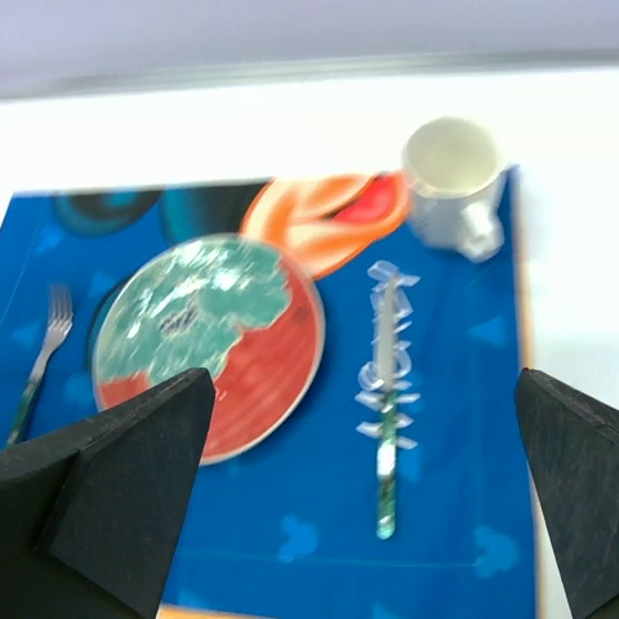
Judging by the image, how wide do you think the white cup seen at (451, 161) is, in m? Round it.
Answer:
Approximately 0.07 m.
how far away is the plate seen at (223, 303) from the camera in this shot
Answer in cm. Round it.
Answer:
Approximately 49 cm.
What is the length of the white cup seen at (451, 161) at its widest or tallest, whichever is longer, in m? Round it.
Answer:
Approximately 0.11 m.
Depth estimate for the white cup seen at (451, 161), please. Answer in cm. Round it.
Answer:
Approximately 44 cm.
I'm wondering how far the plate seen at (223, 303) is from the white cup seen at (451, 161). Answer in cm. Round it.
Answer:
Approximately 25 cm.
